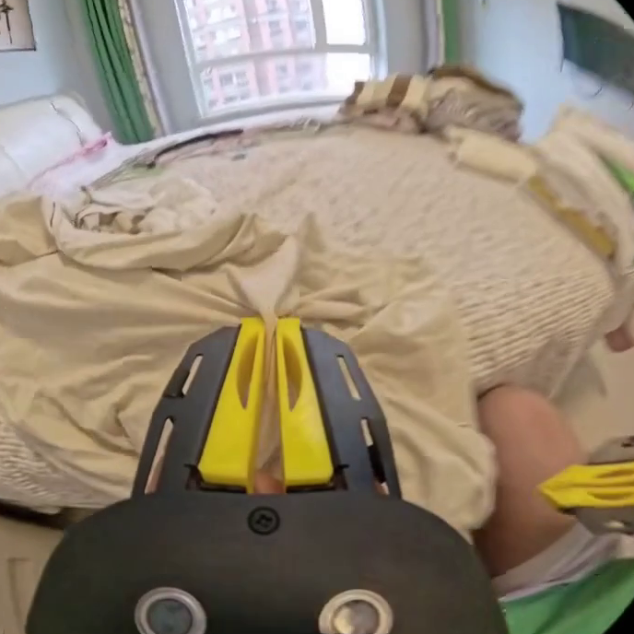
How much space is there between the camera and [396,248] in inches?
14.70

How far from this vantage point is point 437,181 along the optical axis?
1.882 ft

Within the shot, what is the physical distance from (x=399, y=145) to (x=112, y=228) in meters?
0.915

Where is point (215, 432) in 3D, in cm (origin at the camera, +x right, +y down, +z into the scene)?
(-2.8, 3.4, 6.7)

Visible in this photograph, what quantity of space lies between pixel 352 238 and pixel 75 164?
58.35 inches

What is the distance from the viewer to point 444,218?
44.2 cm

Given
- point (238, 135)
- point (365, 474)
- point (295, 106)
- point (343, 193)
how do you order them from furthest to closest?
point (295, 106), point (238, 135), point (343, 193), point (365, 474)

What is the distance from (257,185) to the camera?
56.3 cm

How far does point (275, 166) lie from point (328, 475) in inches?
30.25

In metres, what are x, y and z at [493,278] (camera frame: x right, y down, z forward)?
(0.248, -0.052, 0.320)

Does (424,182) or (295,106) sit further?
(295,106)

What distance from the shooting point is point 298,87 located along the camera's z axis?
195.5 cm

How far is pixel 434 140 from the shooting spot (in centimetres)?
87.8

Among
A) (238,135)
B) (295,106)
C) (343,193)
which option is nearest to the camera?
(343,193)

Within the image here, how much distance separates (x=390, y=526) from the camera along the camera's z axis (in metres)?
0.046

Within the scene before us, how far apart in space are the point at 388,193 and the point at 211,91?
243.4cm

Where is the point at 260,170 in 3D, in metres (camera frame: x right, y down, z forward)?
(-0.146, -0.410, 0.645)

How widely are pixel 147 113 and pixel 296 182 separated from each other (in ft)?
6.856

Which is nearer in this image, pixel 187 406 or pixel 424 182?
pixel 187 406

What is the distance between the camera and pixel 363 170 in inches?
23.92

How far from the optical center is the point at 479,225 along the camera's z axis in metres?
0.433

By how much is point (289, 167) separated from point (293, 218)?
1.030 ft

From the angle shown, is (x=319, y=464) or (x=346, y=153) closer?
(x=319, y=464)
